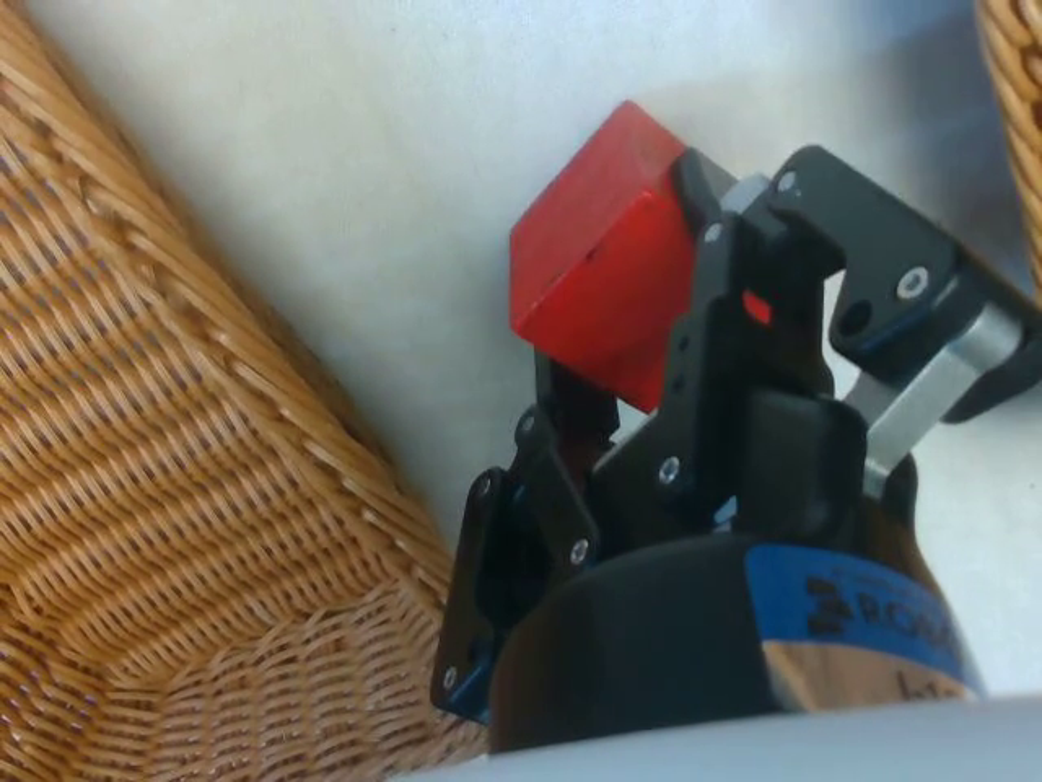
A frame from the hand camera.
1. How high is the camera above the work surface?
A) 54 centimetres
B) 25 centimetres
B
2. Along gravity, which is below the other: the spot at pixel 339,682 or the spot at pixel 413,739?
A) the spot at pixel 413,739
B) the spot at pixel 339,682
B
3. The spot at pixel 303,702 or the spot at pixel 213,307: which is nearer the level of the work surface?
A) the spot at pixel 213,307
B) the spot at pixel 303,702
B
